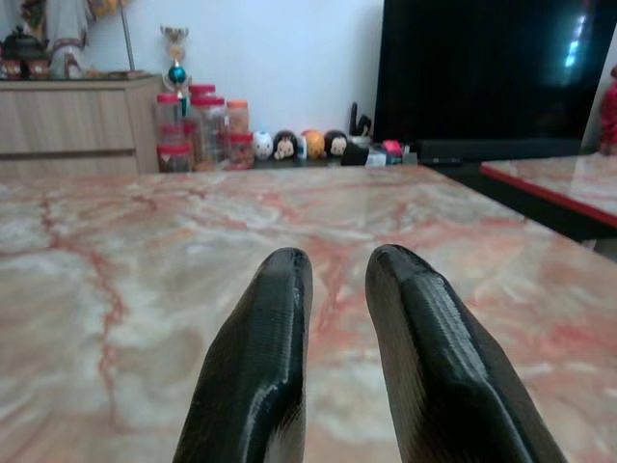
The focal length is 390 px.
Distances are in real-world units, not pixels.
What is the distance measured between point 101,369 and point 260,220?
12.58 inches

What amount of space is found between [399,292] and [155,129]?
133.6cm

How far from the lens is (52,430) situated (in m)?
0.24

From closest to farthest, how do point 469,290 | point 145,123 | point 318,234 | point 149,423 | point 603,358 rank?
point 149,423 < point 603,358 < point 469,290 < point 318,234 < point 145,123

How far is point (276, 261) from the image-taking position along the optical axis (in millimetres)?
89

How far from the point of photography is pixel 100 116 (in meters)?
0.99

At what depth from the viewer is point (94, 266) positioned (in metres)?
0.44

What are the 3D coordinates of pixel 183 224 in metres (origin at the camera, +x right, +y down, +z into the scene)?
(-0.181, -0.011, 0.557)

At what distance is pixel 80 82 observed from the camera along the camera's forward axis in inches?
37.58

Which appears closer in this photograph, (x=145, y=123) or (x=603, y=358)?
(x=603, y=358)

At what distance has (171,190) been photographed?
705mm

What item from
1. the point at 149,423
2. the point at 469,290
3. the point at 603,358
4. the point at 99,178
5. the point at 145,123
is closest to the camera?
the point at 149,423

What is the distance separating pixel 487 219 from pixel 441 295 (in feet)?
1.92

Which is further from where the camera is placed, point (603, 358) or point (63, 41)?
point (63, 41)

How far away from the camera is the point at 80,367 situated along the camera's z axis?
0.970ft

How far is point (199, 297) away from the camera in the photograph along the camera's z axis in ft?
1.27

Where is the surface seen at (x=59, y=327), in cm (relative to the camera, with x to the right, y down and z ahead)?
(-21.9, 8.3, 34.0)

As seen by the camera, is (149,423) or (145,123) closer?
(149,423)

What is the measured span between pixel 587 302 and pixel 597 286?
1.71 inches

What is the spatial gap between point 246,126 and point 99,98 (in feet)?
1.85

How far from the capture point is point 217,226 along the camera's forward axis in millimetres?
555

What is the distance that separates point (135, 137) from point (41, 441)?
0.94m

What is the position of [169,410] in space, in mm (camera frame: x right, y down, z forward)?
(-94, 119, 260)
